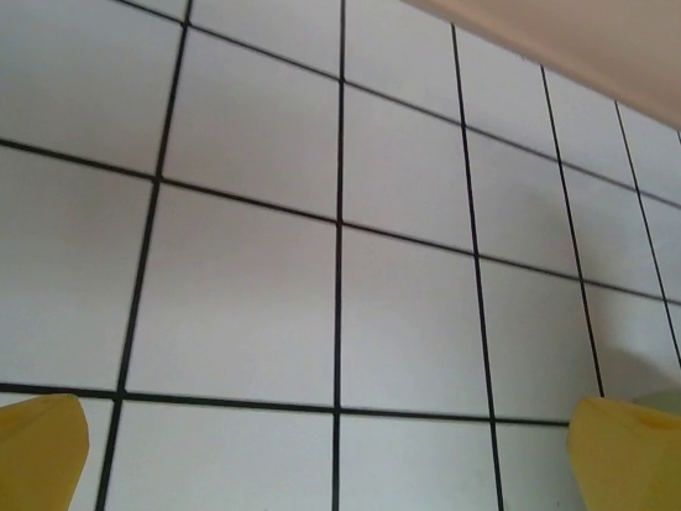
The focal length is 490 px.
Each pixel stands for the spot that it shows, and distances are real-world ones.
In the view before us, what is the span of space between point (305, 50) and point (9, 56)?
163mm

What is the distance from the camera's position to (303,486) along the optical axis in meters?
0.219

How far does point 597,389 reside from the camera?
0.333 metres

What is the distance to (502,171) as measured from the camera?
0.358 m

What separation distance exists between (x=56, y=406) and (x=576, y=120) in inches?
17.91

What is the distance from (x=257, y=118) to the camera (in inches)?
10.64

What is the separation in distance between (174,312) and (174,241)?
0.110ft

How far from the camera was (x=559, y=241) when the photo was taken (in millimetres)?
364

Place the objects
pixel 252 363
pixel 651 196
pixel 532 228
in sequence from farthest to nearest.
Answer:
1. pixel 651 196
2. pixel 532 228
3. pixel 252 363

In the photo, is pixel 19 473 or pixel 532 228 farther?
pixel 532 228

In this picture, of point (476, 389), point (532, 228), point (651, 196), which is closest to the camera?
point (476, 389)

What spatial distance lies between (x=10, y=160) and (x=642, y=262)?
1.448 feet

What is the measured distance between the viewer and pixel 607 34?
44.2 centimetres

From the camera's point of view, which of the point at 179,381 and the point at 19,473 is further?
the point at 179,381

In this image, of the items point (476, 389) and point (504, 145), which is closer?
point (476, 389)

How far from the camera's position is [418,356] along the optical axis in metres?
0.272

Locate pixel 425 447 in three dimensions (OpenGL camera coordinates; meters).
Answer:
(0.044, -0.099, -0.256)

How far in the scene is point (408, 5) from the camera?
0.370 metres

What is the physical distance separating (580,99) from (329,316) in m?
0.340

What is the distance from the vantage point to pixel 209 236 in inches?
9.24

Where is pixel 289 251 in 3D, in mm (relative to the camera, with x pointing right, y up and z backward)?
(-26, 2, -253)

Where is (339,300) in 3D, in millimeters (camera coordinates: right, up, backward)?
(-1, -23, -259)

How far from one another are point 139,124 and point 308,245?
10.5 cm
